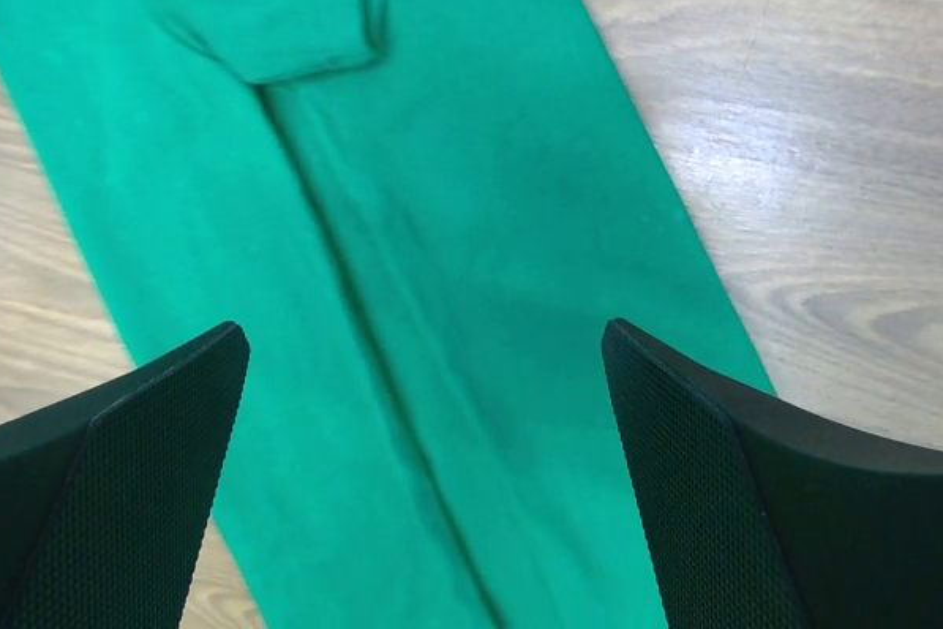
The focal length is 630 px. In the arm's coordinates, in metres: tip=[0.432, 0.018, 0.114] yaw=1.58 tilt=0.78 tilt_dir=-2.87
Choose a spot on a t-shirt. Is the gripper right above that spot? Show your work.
T-shirt: at (457, 187)
Going straight down, the gripper lands at: (492, 274)
Offset right in the image ≈ -0.014 m
Offset up in the image ≈ 0.033 m
Image right, in the arm's axes = (cos(yaw), sin(yaw)) = (cos(1.58), sin(1.58)) = (-0.009, 1.000)
Image up, in the arm's axes = (-sin(yaw), cos(yaw)) = (-1.000, -0.009)
Move = offset right * image right + offset up * image up = -0.014 * (-0.009, 1.000) + 0.033 * (-1.000, -0.009) = (-0.033, -0.014) m
New position = tip + move = (0.432, 0.018) + (-0.033, -0.014) = (0.399, 0.004) m
Distance to move = sqrt((-0.033)^2 + (-0.014)^2) = 0.036 m
Lined up (within 0.02 m)? 0.036 >= 0.02, so no
